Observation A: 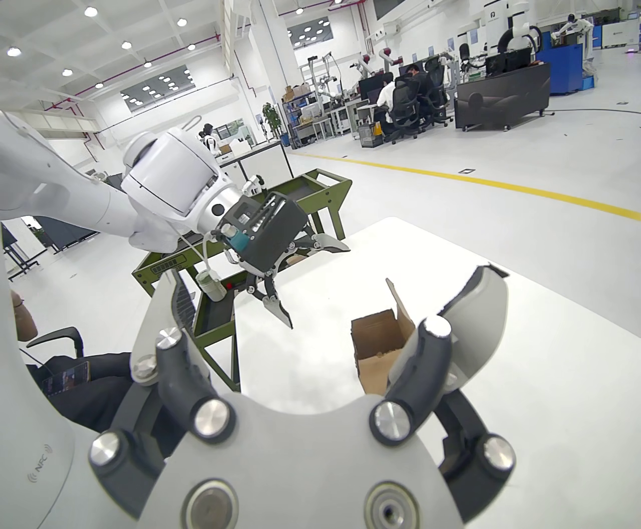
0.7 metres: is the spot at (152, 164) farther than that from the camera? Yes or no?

no

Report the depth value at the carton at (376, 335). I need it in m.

0.40 metres or so.

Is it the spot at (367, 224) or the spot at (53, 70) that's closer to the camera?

The spot at (367, 224) is closest.

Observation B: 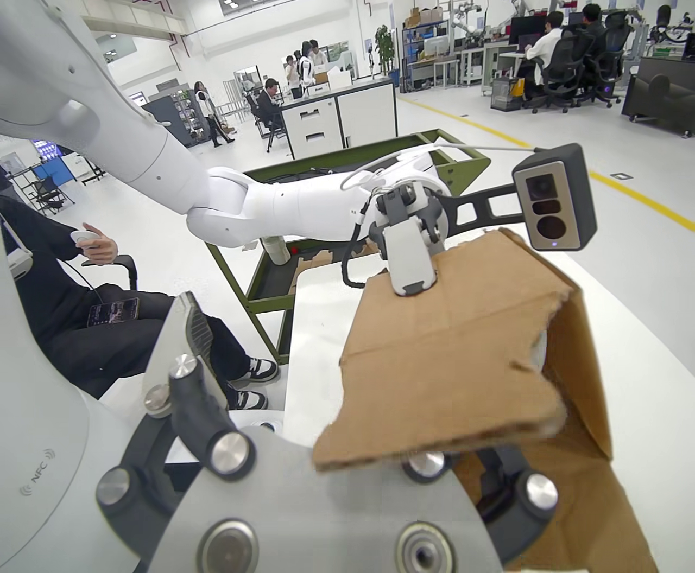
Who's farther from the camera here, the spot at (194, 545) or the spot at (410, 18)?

The spot at (410, 18) is further away.

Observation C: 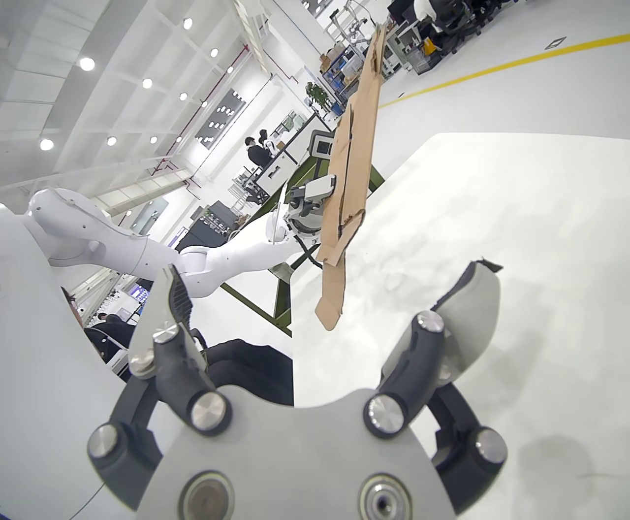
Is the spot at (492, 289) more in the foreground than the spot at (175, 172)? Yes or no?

yes

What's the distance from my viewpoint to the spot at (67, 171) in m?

Its depth is about 4.31 metres.

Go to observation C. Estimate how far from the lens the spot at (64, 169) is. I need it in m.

The spot at (64, 169) sits about 4.24 metres away.

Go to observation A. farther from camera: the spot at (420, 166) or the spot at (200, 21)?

The spot at (200, 21) is farther.

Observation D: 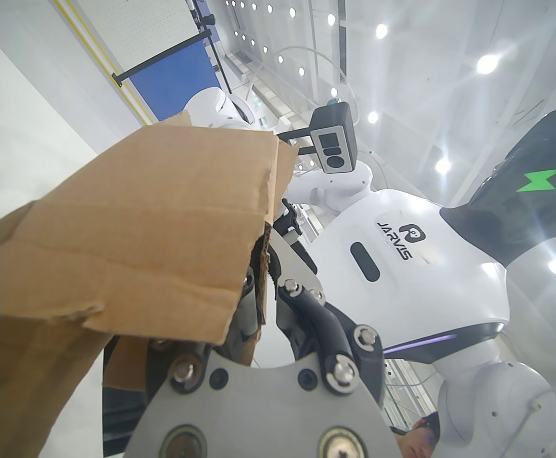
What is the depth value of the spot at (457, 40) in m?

Approximately 2.60 metres.

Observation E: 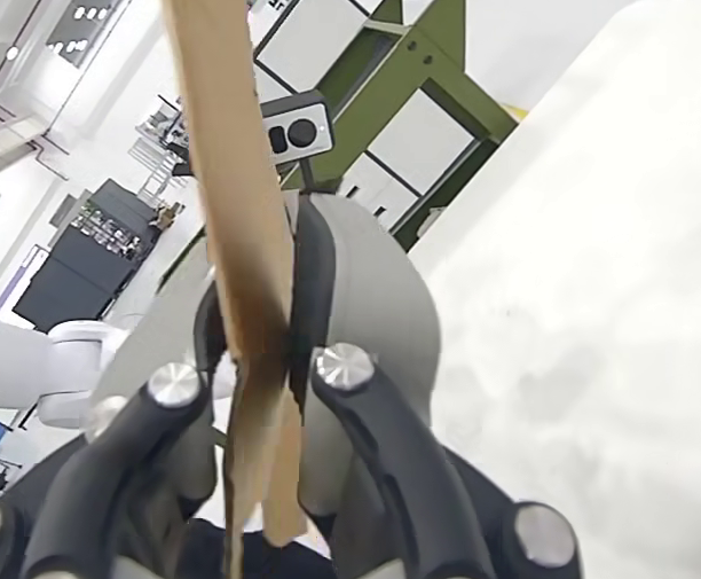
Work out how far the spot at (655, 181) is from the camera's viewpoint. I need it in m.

It's about 0.47 metres away.

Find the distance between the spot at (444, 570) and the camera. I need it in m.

The spot at (444, 570) sits about 0.07 metres away.

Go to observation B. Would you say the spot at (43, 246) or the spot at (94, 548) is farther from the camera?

The spot at (43, 246) is further.

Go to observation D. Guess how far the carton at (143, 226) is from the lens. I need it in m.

The camera is 0.07 metres from the carton at (143, 226).

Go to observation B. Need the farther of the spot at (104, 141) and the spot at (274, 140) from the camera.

I'd go with the spot at (274, 140).

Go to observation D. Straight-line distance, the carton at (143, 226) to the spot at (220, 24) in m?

Best guess: 7.63 metres.

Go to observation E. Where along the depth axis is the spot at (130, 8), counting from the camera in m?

5.63 metres, roughly.

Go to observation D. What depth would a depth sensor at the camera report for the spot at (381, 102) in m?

About 4.10 metres.

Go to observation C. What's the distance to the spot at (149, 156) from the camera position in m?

Roughly 5.91 metres from the viewpoint.

